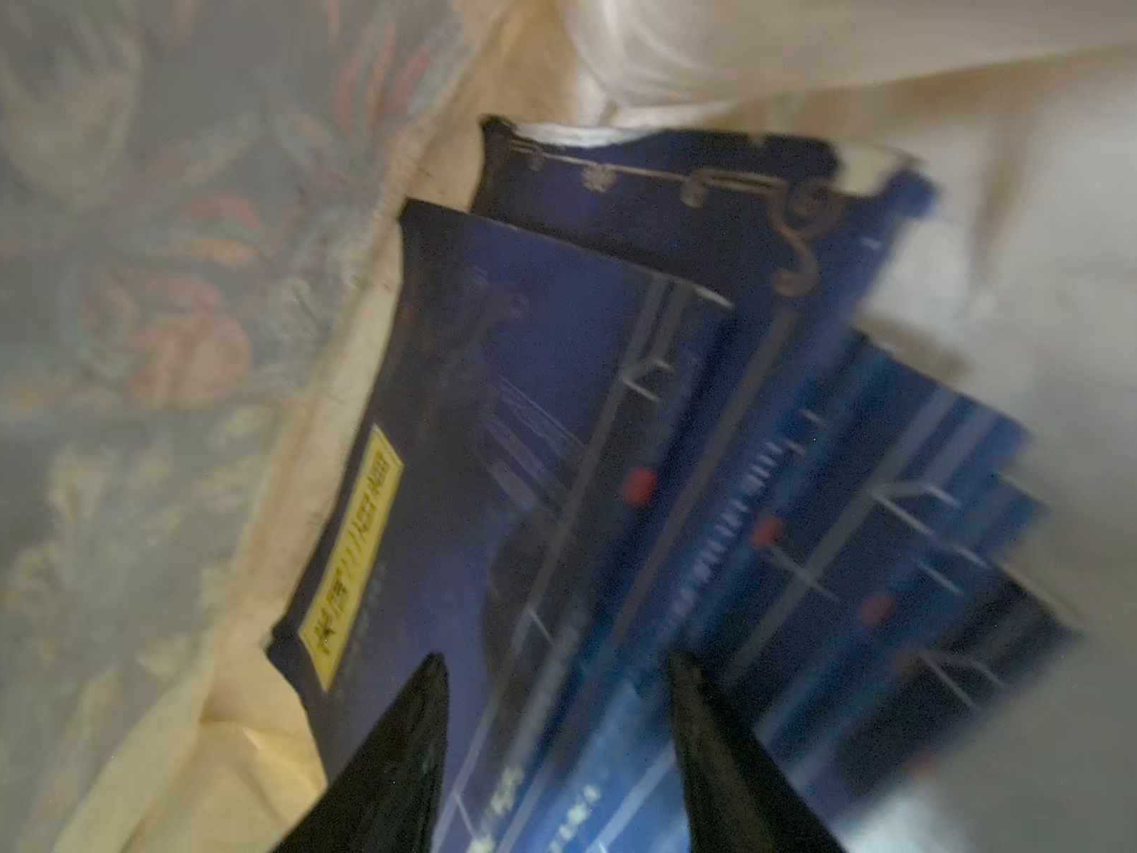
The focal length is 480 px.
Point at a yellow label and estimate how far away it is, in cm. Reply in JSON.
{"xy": [324, 632], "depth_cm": 16.8}
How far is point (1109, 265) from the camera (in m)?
0.077
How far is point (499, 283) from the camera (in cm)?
12.8
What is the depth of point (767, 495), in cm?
8.6
